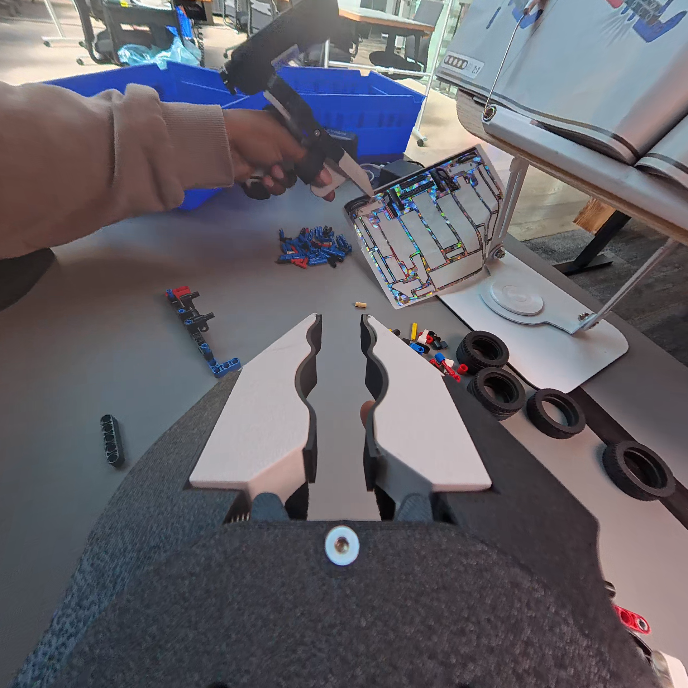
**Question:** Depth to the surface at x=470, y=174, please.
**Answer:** 14.1 in.

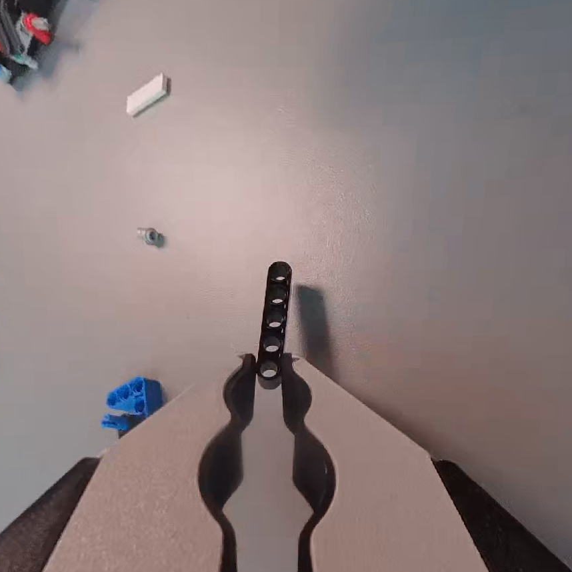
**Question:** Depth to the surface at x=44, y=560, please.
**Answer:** 2.7 in.

